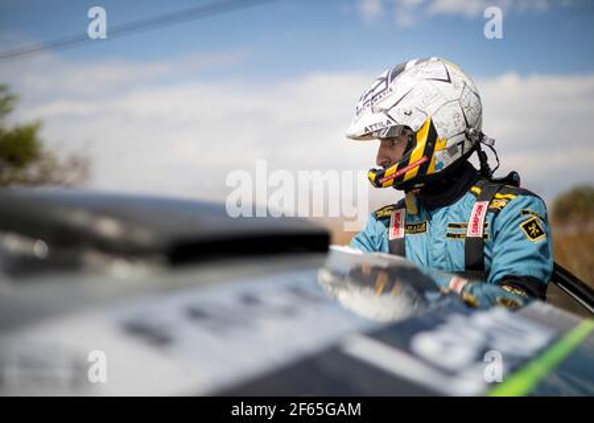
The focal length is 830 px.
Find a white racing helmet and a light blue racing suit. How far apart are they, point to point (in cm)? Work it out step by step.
White racing helmet: pixel (421, 118), depth ≈ 196.8 cm
Light blue racing suit: pixel (450, 233), depth ≈ 188.8 cm
Offset in the image plane ≈ 27.5 cm
Depth offset = 196.8 − 188.8 = 8.0 cm
Straight-line distance = √(offset in the image plane² + depth offset²) = √(27.5² + 8.0²) = 28.6 cm
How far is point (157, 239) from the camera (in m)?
1.033
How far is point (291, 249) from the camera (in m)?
1.161
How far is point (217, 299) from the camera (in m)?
1.027
